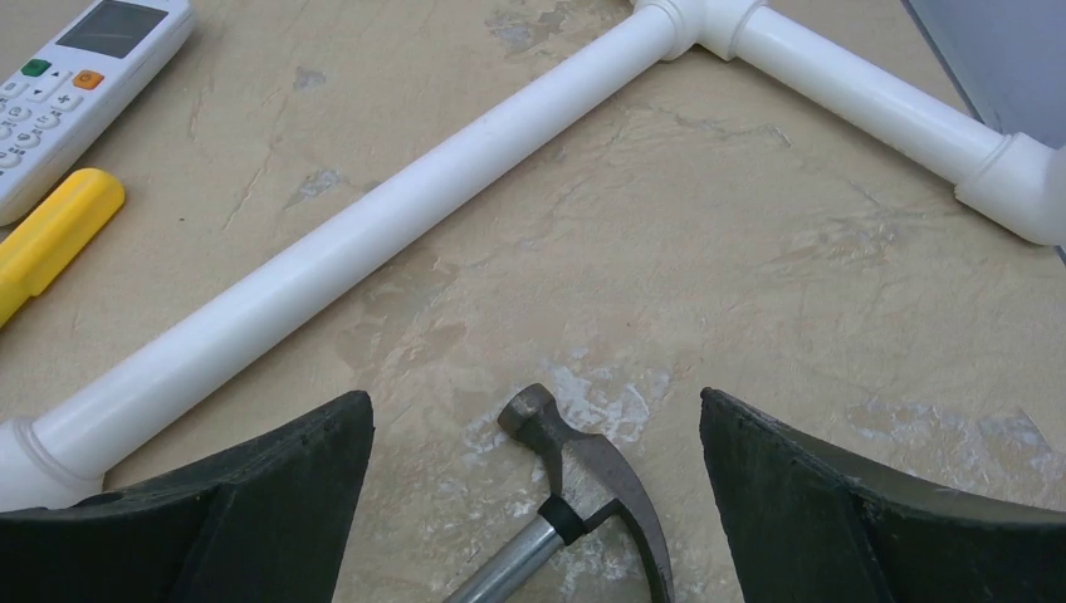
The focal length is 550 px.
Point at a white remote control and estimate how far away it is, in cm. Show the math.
Pixel: (72, 88)
Edge pixels: (34, 57), (107, 124)
Span in pixels = √((107 - 34)² + (124 - 57)²) = 99 px
Real span ≈ 4.5 cm
Distance = focal length · real span / span in pixels = 550 · 4.5 / 99 = 25.0 cm
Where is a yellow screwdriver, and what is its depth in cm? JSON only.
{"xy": [68, 219], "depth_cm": 21.1}
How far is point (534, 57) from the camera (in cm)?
28.6
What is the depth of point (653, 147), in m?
0.26
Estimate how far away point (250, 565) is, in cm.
8.5
